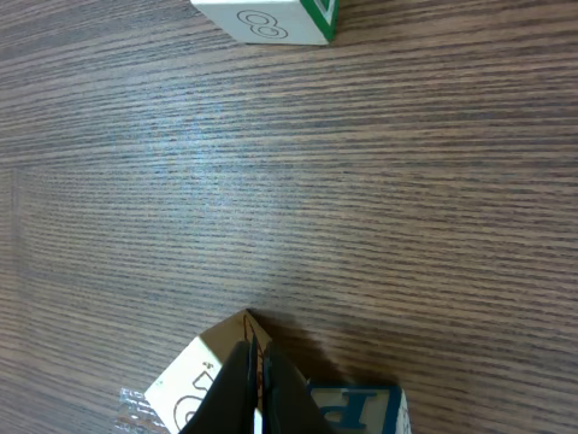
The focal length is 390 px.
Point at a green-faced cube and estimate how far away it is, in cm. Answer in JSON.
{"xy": [260, 22], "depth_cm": 10.3}
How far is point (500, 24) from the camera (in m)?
0.10
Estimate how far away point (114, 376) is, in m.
0.16
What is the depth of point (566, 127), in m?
0.09
